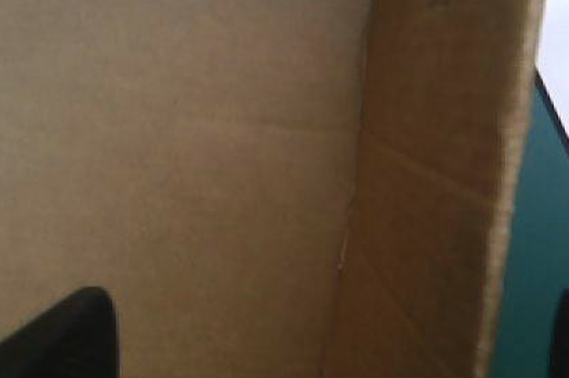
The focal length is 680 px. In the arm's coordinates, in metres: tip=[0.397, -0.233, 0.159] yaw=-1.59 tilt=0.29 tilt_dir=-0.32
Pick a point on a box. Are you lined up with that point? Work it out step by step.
Box: pixel (235, 71)
Where the gripper would land: (303, 241)
Error right in the picture ≈ -0.020 m
Error up in the picture ≈ 0.051 m
Picture right, in the arm's axes = (cos(yaw), sin(yaw)) = (cos(-1.59), sin(-1.59)) = (-0.019, -1.000)
Picture up, in the arm's axes = (-sin(yaw), cos(yaw)) = (1.000, -0.019)
Move = error right × picture right + error up × picture up = -0.020 × (-0.019, -1.000) + 0.051 × (1.000, -0.019) = (0.051, 0.019) m
Target = tip + move = (0.397, -0.233) + (0.051, 0.019) = (0.448, -0.214) m
Length of the move = √(0.051² + 0.019²) = 0.054 m
Lined up (within 0.02 m)? 0.054 ≥ 0.02, so no
